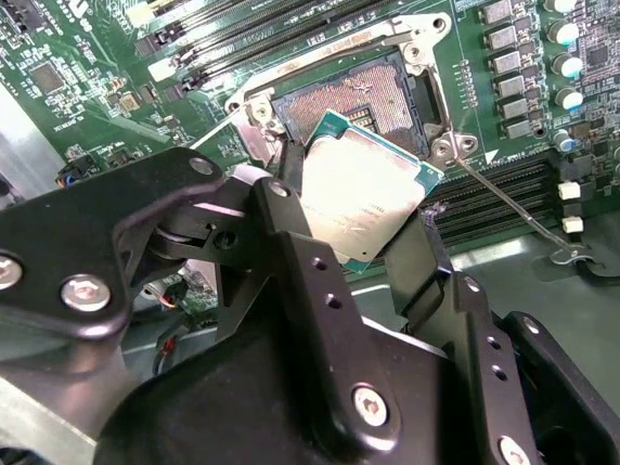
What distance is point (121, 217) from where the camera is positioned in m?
0.078

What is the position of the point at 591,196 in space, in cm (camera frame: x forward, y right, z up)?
(20.6, 13.8, 1.8)

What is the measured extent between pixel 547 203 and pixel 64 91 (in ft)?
0.781

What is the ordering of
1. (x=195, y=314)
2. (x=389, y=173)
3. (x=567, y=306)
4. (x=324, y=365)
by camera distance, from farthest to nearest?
(x=195, y=314), (x=567, y=306), (x=389, y=173), (x=324, y=365)

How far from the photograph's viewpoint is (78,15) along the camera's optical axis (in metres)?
0.178

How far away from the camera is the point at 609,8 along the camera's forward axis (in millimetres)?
161

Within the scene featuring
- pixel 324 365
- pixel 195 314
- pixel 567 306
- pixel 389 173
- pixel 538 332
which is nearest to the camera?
pixel 324 365

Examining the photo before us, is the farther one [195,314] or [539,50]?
[195,314]

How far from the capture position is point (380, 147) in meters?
0.138

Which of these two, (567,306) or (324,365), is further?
(567,306)

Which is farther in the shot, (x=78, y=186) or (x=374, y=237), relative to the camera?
(x=374, y=237)

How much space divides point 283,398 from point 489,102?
16.9 cm

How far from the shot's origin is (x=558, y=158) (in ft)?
0.621

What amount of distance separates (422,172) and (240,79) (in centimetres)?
9.4

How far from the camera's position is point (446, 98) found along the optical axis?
7.32 inches

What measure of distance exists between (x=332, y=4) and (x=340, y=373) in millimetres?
151

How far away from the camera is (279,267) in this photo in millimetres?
85

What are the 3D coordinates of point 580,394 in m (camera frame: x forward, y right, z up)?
(0.092, 0.059, -0.035)

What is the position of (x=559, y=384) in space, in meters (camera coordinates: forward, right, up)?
(0.095, 0.056, -0.034)

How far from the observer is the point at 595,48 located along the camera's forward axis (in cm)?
17.0

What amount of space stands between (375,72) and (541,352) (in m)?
0.127

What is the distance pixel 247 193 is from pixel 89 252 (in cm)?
5.1

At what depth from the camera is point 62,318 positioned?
0.057m
